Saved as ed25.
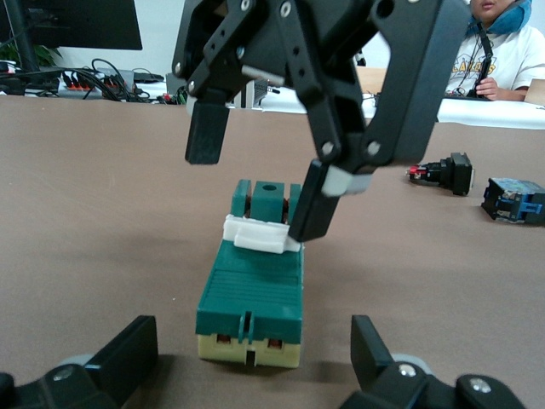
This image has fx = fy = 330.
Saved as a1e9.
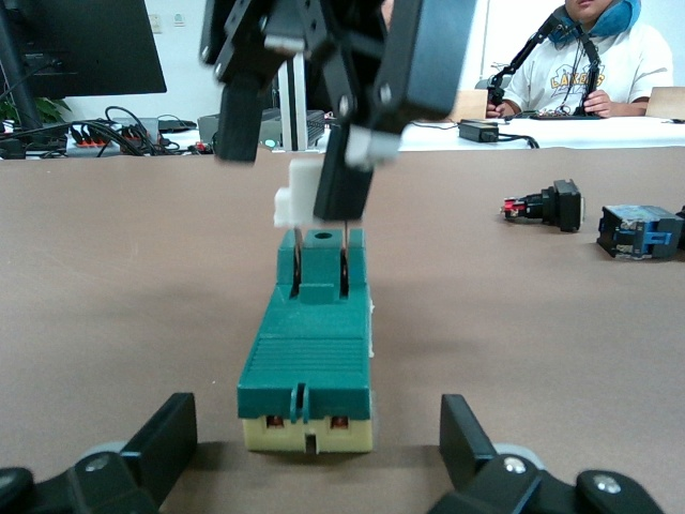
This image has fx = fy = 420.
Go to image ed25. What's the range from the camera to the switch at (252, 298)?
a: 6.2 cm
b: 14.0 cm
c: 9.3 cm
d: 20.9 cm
b
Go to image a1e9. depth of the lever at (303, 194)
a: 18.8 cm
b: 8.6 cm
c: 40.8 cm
a
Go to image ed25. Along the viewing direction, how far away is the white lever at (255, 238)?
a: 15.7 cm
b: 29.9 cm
a
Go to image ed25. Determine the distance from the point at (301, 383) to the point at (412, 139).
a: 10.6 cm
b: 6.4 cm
a
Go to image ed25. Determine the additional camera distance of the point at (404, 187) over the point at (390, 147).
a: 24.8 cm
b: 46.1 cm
a
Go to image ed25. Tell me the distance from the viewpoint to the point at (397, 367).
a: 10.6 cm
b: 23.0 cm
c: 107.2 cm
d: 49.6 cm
a
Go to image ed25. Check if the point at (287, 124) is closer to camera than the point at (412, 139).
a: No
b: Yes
a
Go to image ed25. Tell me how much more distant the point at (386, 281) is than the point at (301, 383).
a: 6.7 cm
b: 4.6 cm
a
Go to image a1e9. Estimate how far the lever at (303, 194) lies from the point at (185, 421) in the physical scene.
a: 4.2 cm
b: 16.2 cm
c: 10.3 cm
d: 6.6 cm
c
